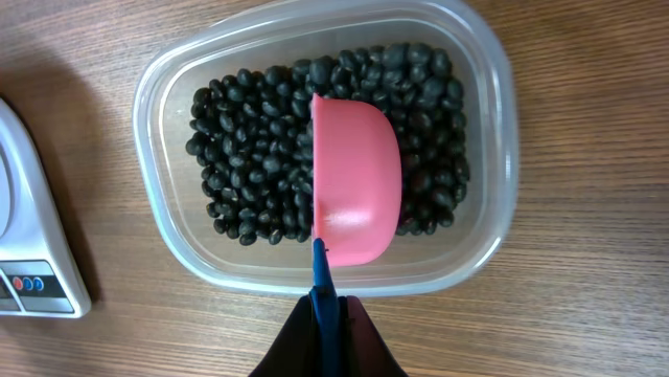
pixel (332, 141) distance from viewpoint ... 0.133 m
farther-by pixel (141, 323) vs pixel (186, 241) ... 0.130 m
pixel (469, 46) range from camera ... 0.112 m
d(pixel (141, 323), pixel (97, 243)) ... 0.080 m
distance pixel (332, 141) to pixel (100, 110) ... 0.214 m
pixel (252, 355) depth estimate ... 0.271 m
